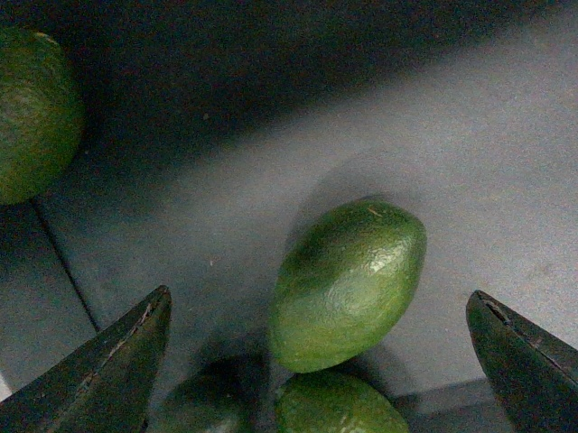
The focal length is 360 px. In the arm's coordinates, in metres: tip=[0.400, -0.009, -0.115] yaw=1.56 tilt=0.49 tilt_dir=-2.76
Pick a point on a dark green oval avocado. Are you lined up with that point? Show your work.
Dark green oval avocado: at (348, 284)
Where the gripper would land: (328, 274)
Offset right in the image ≈ 0.007 m
Offset up in the image ≈ -0.004 m
Image right, in the arm's axes = (cos(yaw), sin(yaw)) = (cos(1.56), sin(1.56)) = (0.011, 1.000)
Image up, in the arm's axes = (-sin(yaw), cos(yaw)) = (-1.000, 0.011)
Move = offset right * image right + offset up * image up = 0.007 * (0.011, 1.000) + (-0.004) * (-1.000, 0.011) = (0.004, 0.007) m
Target = tip + move = (0.400, -0.009) + (0.004, 0.007) = (0.404, -0.002) m
Length of the move = sqrt(0.004^2 + 0.007^2) = 0.008 m
Lined up (within 0.02 m)? 0.008 < 0.02, so yes
